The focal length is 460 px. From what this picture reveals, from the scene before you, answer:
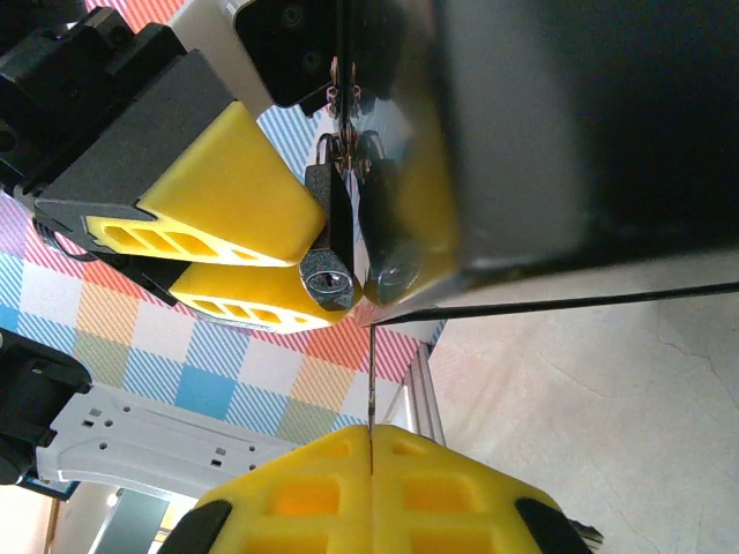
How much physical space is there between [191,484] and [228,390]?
385 mm

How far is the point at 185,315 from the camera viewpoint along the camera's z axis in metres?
0.689

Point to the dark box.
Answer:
[554, 139]

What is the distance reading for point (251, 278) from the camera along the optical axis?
146 mm

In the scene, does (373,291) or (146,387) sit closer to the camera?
(373,291)

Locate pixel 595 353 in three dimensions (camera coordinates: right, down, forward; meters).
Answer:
(0.151, 0.049, 0.295)

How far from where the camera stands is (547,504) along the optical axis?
0.061 meters

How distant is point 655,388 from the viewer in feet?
0.785

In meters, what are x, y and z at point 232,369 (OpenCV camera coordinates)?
(-0.210, 0.146, 0.722)

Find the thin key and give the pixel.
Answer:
(371, 375)

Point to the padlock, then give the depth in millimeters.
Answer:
(328, 277), 119 millimeters

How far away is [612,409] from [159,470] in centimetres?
33.1

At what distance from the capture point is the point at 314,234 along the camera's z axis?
0.110 metres

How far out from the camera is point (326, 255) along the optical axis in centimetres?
11.2

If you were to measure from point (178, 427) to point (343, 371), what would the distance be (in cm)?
36.0

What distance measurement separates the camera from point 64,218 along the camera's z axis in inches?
4.51

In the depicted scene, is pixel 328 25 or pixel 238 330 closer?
pixel 328 25

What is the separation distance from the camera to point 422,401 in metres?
0.604

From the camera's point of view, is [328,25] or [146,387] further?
[146,387]

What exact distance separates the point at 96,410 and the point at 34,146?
1.002ft
